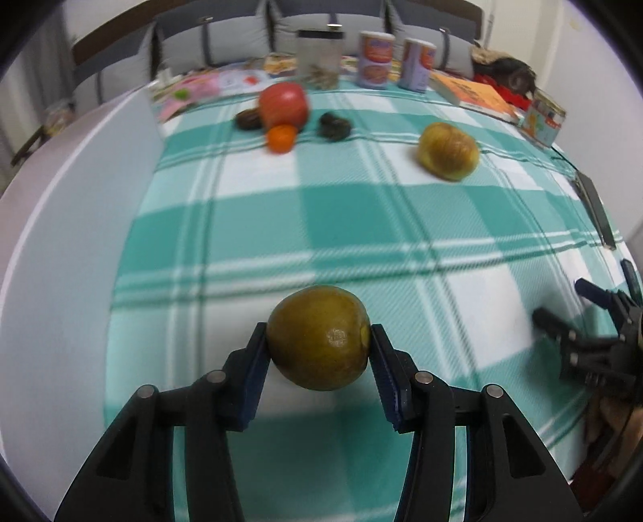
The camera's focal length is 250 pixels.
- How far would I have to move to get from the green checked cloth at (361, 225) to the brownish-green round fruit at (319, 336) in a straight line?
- 120 millimeters
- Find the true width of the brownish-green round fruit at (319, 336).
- 43 millimeters
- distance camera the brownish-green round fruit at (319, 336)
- 89 millimeters
